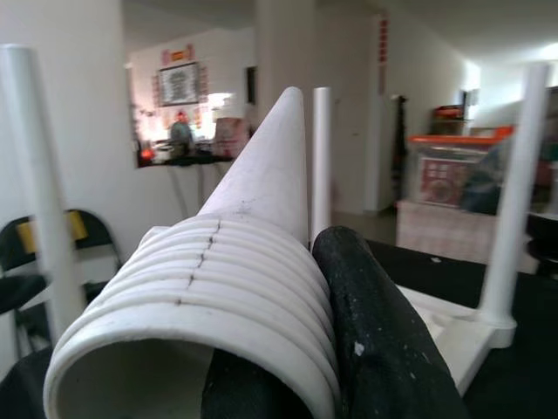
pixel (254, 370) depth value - 61 millimetres
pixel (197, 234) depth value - 70 millimetres
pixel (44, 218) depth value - 387 millimetres
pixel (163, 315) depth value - 61 millimetres
